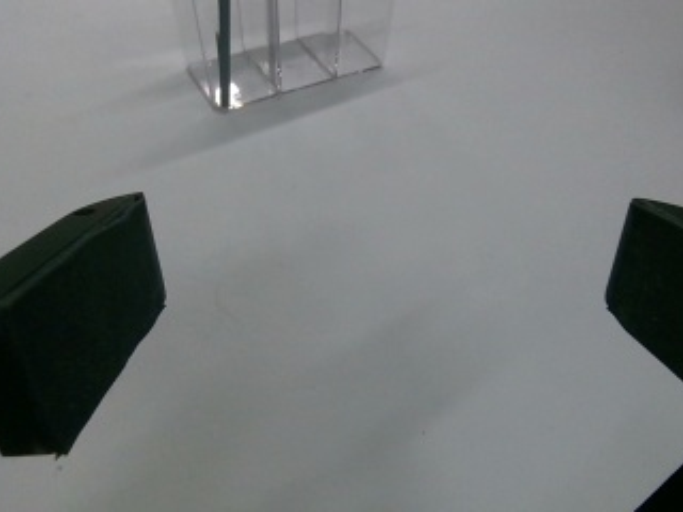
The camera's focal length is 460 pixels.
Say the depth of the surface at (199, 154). 26.3 centimetres
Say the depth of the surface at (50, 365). 6.2 centimetres
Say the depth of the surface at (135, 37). 33.2 centimetres
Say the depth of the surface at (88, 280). 6.9 centimetres
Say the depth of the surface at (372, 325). 20.4 centimetres
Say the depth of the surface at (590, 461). 17.4 centimetres
